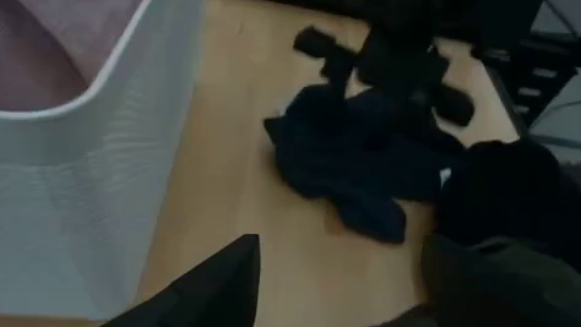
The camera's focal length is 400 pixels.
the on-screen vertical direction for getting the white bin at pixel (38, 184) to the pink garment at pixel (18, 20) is up
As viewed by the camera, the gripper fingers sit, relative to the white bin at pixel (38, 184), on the right.
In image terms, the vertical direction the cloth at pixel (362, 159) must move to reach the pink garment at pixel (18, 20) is up.
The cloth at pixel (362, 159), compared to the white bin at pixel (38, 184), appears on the right side in the image.
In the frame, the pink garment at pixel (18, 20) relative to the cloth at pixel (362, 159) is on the left.
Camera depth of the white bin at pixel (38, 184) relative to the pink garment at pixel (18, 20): closer.
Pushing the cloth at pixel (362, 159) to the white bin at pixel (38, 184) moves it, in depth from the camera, closer
